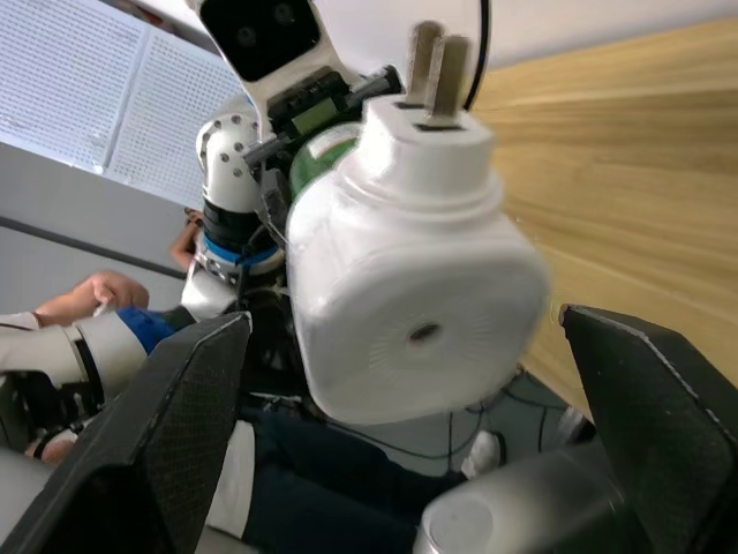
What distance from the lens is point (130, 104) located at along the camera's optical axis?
51.25 inches

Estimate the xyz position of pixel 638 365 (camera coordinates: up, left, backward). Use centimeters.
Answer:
(-1.5, -4.5, -7.4)

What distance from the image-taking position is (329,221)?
9.0cm

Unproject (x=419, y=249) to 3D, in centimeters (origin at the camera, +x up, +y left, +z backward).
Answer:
(0.4, -0.8, -7.7)

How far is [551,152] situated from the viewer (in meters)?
0.429

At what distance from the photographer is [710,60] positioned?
31.6cm

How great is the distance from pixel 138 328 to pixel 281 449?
2.082 ft

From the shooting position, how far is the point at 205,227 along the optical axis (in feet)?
1.042

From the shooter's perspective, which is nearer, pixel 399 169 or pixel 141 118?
pixel 399 169

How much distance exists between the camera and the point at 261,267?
0.336 m

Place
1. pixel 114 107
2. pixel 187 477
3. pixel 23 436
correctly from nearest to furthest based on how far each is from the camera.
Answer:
pixel 187 477 → pixel 23 436 → pixel 114 107

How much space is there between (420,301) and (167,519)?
52mm

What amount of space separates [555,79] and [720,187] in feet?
0.774

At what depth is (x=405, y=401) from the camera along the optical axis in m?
0.112

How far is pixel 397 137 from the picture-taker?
77 mm

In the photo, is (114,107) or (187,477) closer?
(187,477)

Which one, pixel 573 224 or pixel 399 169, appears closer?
pixel 399 169

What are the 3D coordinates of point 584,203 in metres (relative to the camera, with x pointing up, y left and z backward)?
(0.060, -0.179, -0.372)

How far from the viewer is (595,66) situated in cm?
41.5

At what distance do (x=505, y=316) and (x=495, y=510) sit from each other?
0.367 m

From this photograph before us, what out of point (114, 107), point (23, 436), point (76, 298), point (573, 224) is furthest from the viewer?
point (114, 107)

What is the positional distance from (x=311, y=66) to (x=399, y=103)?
128 millimetres

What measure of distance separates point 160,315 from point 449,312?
30.1 cm
